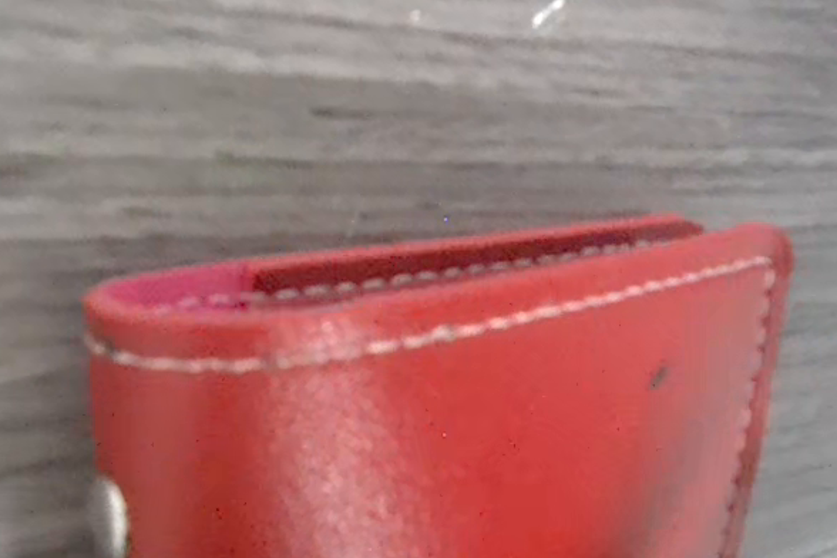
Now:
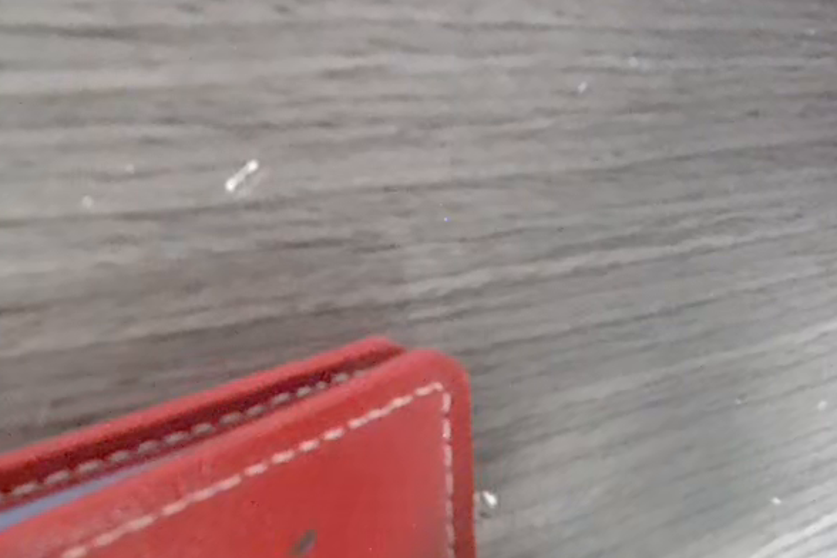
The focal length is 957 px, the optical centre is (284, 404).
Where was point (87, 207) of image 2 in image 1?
[416, 19]
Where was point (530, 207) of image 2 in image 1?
[793, 90]
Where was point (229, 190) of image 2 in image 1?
[536, 24]
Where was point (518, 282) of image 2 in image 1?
[775, 167]
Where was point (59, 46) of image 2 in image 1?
out of view
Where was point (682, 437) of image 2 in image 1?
out of view
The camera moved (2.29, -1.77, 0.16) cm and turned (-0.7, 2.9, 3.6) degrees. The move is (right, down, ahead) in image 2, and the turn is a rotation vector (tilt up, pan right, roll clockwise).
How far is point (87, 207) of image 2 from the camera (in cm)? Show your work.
Match in image 1: (416, 19)
Lens distortion: small, but non-square pixels can throw off triangulation
Depth ≈ 8.5 cm
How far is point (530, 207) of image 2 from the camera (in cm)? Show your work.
Match in image 1: (793, 90)
Lens distortion: small, but non-square pixels can throw off triangulation
Depth ≈ 11.4 cm
